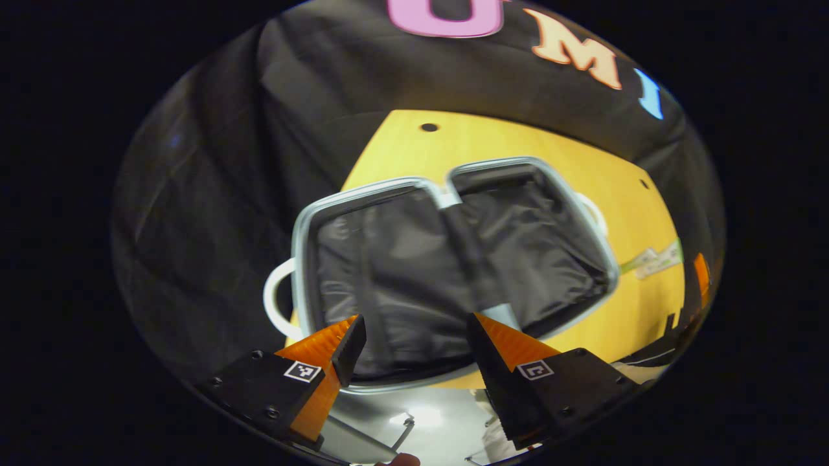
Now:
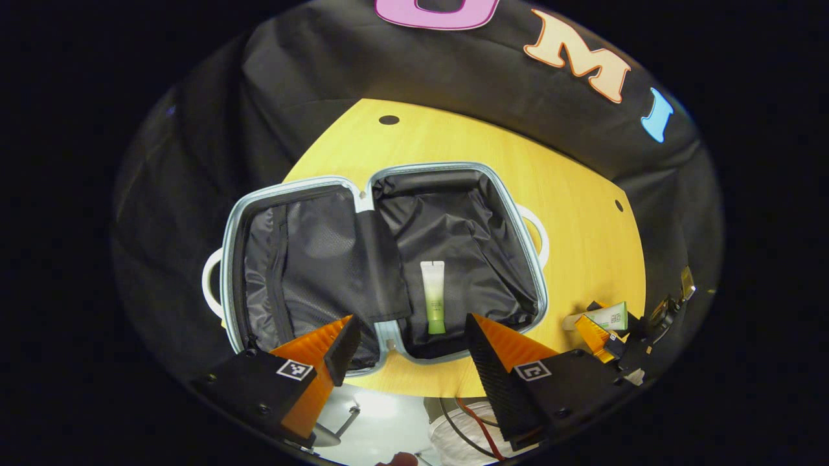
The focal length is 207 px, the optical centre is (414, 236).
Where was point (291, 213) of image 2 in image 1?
[367, 217]
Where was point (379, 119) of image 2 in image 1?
[420, 127]
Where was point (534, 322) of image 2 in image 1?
[610, 290]
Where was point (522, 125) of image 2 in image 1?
[546, 120]
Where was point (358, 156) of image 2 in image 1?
[413, 162]
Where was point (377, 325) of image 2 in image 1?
[490, 312]
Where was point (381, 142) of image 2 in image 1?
[429, 148]
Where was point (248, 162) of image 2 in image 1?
[285, 180]
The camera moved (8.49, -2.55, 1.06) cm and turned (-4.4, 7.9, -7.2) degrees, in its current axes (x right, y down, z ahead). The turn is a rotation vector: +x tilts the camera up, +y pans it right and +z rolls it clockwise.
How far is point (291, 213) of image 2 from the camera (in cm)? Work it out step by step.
Same point in image 1: (367, 217)
Lens distortion: too large to triangulate
Estimated depth ≈ 28.5 cm
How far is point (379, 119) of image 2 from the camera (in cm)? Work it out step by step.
Same point in image 1: (420, 127)
Lens distortion: too large to triangulate
Estimated depth ≈ 47.3 cm
